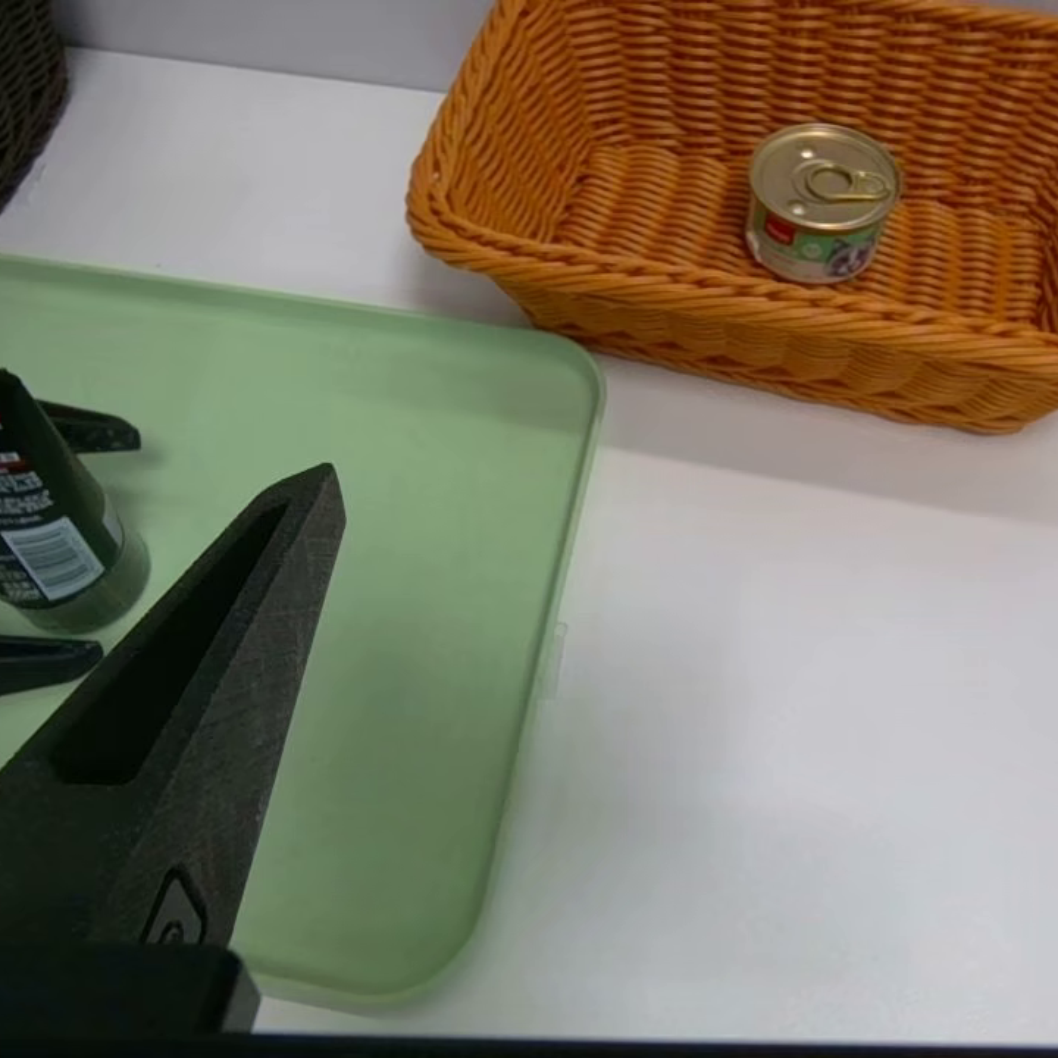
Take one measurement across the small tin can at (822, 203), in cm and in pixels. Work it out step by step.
Physical span: about 6.0 cm
Endpoints: (752, 198), (891, 209)
Apparent span = sqrt((891 - 752)^2 + (209 - 198)^2) = 139 px
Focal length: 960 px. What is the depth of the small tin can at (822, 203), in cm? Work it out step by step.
Depth = focal length * physical span / apparent span = 960 * 6.0 / 139 = 41.4 cm
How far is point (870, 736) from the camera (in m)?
0.34
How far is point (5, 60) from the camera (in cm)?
44.2
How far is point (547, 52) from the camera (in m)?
0.43
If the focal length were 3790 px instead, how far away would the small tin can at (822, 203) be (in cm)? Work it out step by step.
Depth = focal length * physical span / apparent span = 3790 * 6.0 / 139 = 163.6 cm
